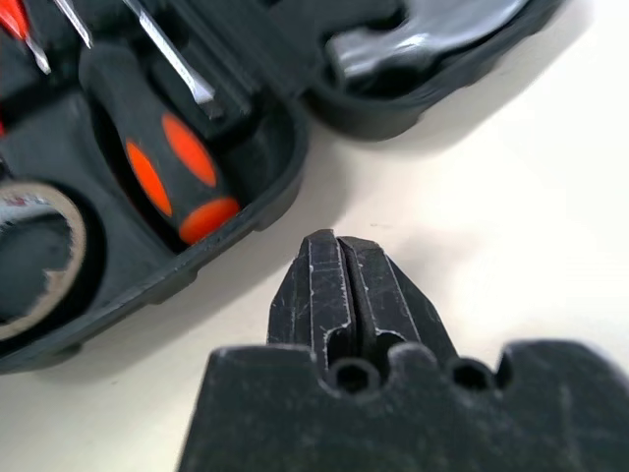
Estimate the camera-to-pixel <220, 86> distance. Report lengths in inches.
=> 5.9 in
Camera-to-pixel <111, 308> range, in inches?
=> 4.5 in
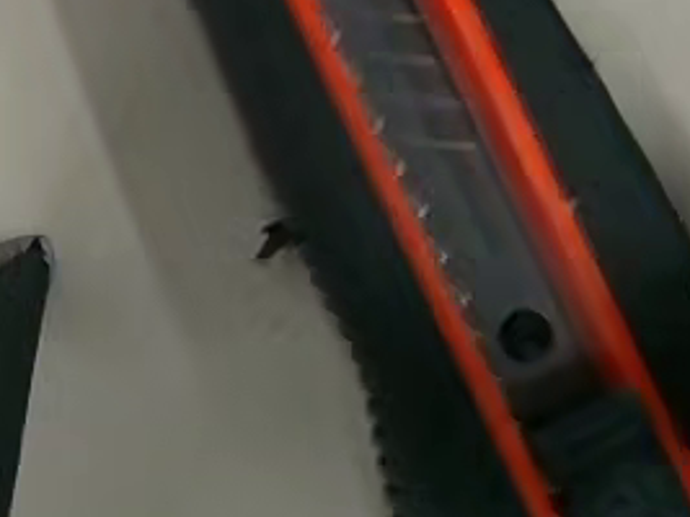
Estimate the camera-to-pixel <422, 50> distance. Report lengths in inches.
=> 3.9 in
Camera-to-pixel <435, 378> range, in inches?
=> 3.6 in
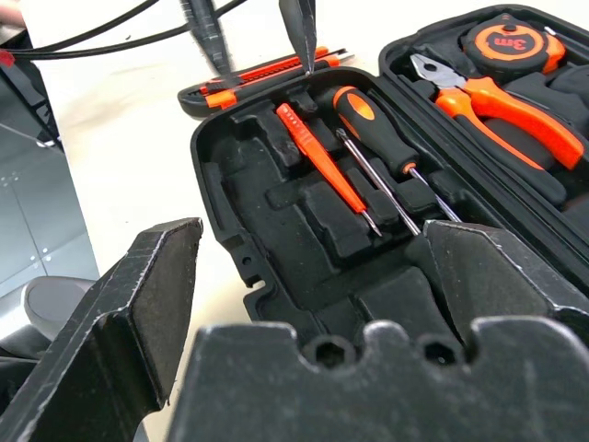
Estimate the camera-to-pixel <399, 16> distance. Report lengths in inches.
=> 13.0 in
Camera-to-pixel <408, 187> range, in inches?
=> 8.3 in
